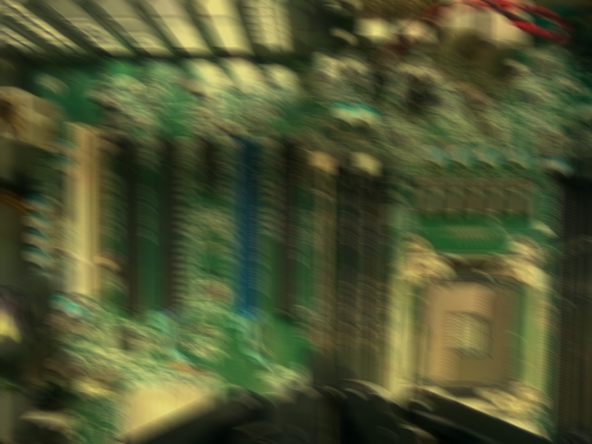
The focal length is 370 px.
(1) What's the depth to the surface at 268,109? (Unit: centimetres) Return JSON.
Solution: {"answer_cm": 19.1}
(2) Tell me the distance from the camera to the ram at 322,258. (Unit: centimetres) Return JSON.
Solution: {"answer_cm": 18.7}
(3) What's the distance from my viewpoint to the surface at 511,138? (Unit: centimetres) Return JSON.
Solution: {"answer_cm": 18.8}
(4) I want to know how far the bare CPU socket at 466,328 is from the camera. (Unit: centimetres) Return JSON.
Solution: {"answer_cm": 19.0}
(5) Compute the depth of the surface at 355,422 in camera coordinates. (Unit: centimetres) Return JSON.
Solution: {"answer_cm": 8.3}
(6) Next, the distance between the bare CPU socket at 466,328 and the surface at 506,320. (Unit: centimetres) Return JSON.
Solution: {"answer_cm": 2.1}
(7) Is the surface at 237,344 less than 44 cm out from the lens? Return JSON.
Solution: {"answer": true}
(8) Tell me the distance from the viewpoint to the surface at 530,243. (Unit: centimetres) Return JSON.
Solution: {"answer_cm": 18.8}
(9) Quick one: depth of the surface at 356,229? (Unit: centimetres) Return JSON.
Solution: {"answer_cm": 19.0}
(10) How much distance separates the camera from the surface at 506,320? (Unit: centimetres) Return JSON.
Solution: {"answer_cm": 18.9}
